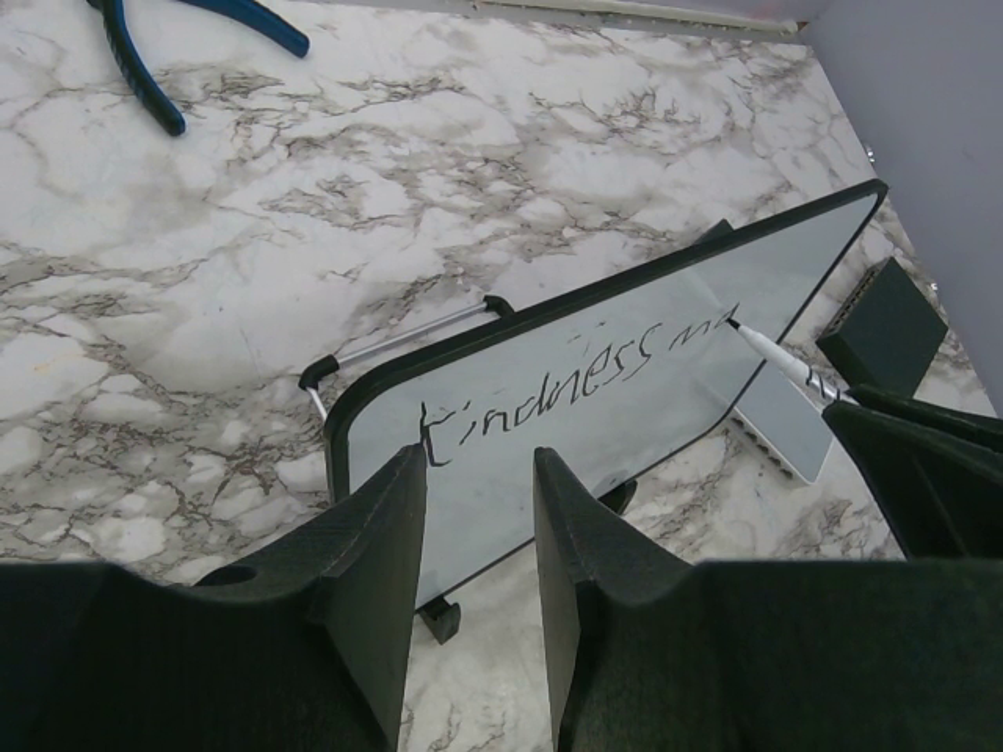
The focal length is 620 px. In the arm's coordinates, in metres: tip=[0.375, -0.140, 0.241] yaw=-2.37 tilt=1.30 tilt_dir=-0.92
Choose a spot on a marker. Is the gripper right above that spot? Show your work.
Marker: pixel (792, 367)
Where the gripper would land: (325, 560)
Gap right in the picture ≈ 0.174 m
Gap up in the picture ≈ 0.077 m
Picture right, in the arm's axes = (cos(yaw), sin(yaw)) = (cos(-2.37), sin(-2.37)) = (-0.717, -0.697)
Picture up, in the arm's axes = (-sin(yaw), cos(yaw)) = (0.697, -0.717)
Move = gap right × picture right + gap up × picture up = 0.174 × (-0.717, -0.697) + 0.077 × (0.697, -0.717) = (-0.071, -0.176) m
Target = tip + move = (0.375, -0.140) + (-0.071, -0.176) = (0.304, -0.316) m
Distance to move = √((-0.071)² + (-0.176)²) = 0.190 m
Lined up (within 0.02 m)? 0.190 ≥ 0.02, so no
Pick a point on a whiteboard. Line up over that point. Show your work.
Whiteboard: pixel (621, 368)
Where the gripper would land: (325, 560)
Gap right in the picture ≈ 0.086 m
Gap up in the picture ≈ 0.064 m
Picture right, in the arm's axes = (cos(yaw), sin(yaw)) = (cos(-2.37), sin(-2.37)) = (-0.717, -0.697)
Picture up, in the arm's axes = (-sin(yaw), cos(yaw)) = (0.697, -0.717)
Move = gap right × picture right + gap up × picture up = 0.086 × (-0.717, -0.697) + 0.064 × (0.697, -0.717) = (-0.017, -0.106) m
Target = tip + move = (0.375, -0.140) + (-0.017, -0.106) = (0.358, -0.246) m
Distance to move = √((-0.017)² + (-0.106)²) = 0.107 m
Lined up to begin with (within 0.02 m)? 0.107 ≥ 0.02, so no
